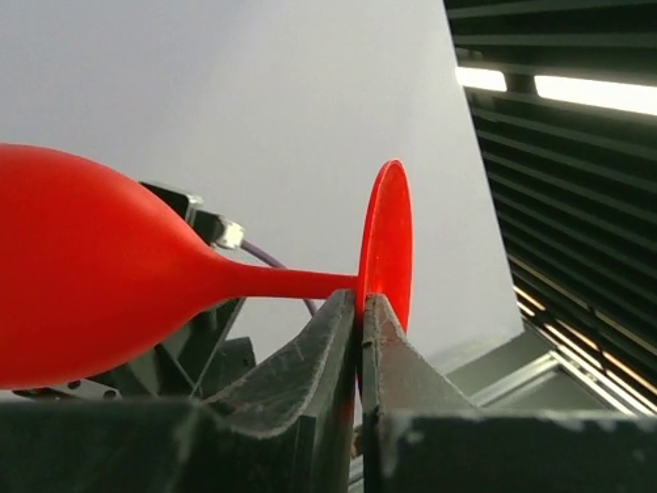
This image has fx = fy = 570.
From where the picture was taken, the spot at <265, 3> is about 69.1cm away.
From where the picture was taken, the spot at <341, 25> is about 72.8cm away.
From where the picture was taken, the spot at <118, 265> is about 16.9cm away.
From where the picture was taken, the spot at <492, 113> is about 309.9cm away.
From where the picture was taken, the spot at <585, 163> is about 254.6cm away.
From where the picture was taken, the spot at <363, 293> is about 13.3cm away.
